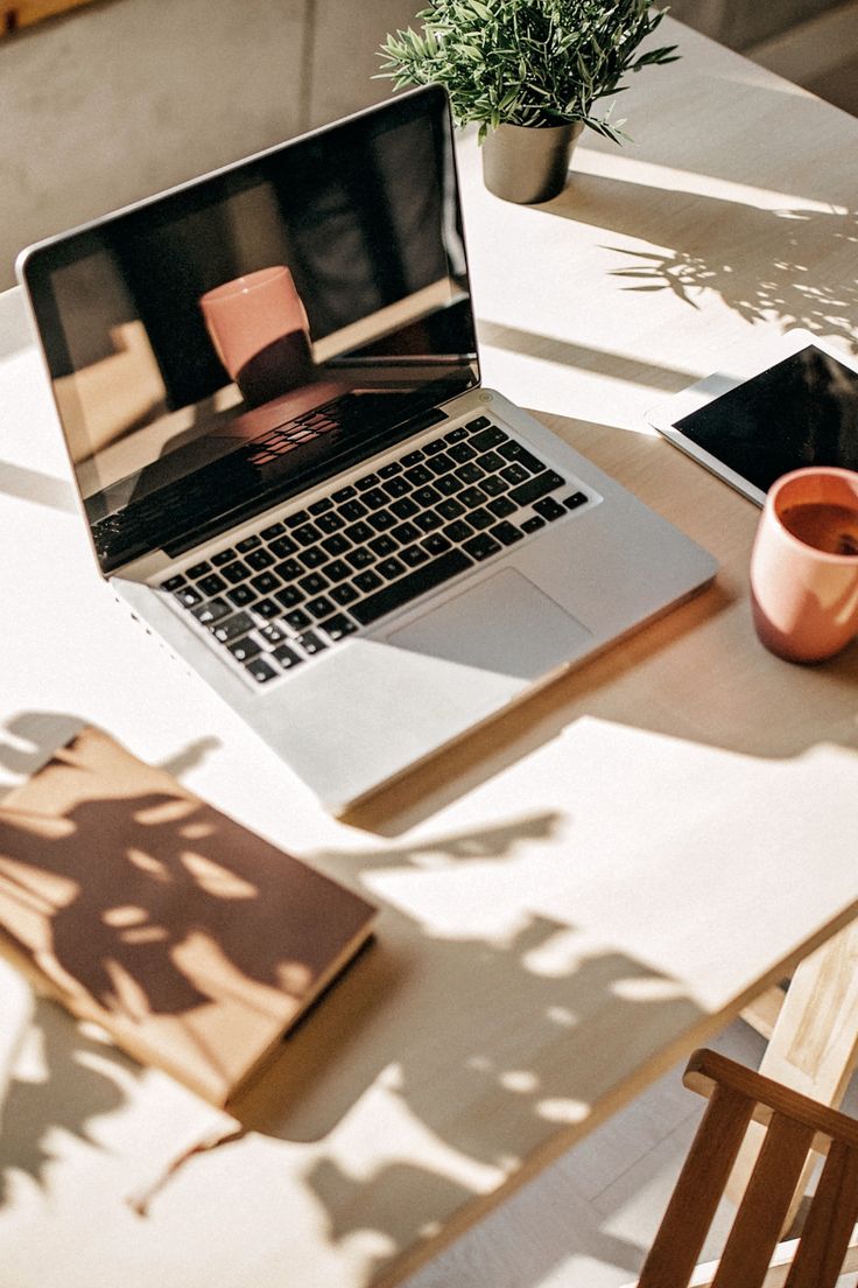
Which one is deeper in the image, the laptop near <331, 453> or the gray plant pot? gray plant pot
narrower than 10 cm, the laptop near <331, 453>? Answer yes or no. no
Give the depth of the laptop key near <410, 586> relative to the camera. Give it in cm. Leave out the unit. 119
From end to end, how long is the laptop key near <410, 586> (cm)? Leave out the unit. 8
How far back from the lens is the laptop keyboard (cm)? Leave out the unit. 121
